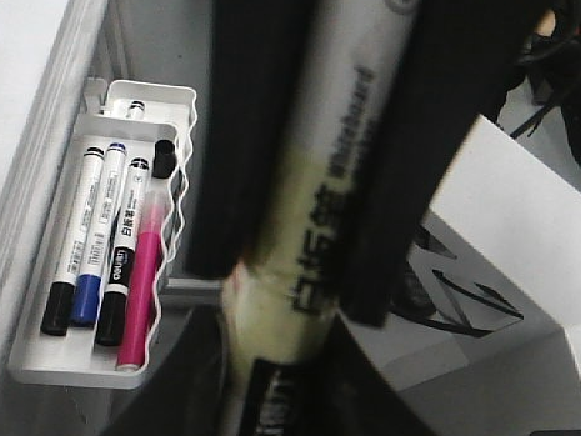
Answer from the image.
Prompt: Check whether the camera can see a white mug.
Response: Nope

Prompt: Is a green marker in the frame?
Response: Nope

Prompt: Is the marker at [344, 154] nearer to the point the photo was taken from than the spot at pixel [123, 174]?
Response: Yep

Prompt: From the camera, how far is the spot at pixel [80, 321]?
Response: 15.0 inches

